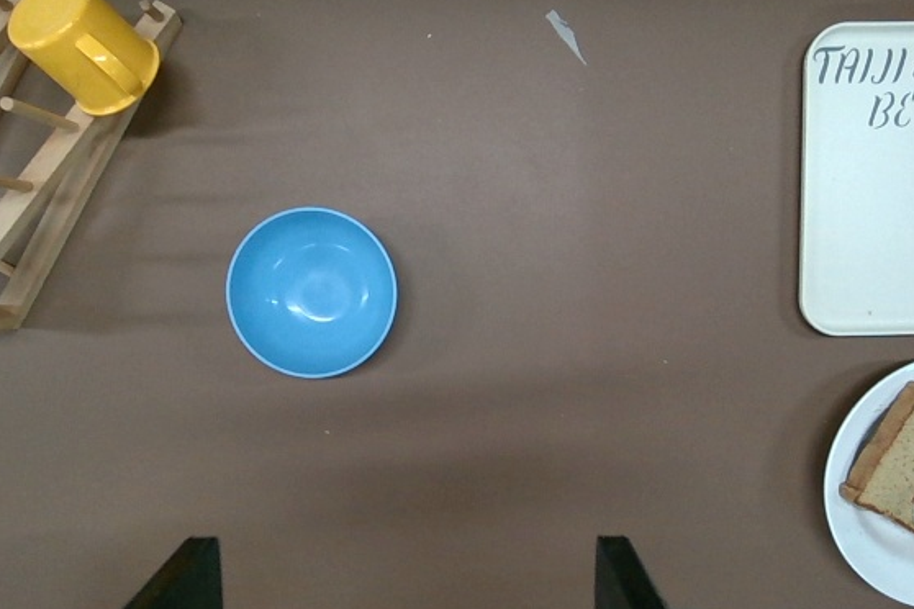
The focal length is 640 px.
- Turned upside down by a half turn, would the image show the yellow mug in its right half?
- yes
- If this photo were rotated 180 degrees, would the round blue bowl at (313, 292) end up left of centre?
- no
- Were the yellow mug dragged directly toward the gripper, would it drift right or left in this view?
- right
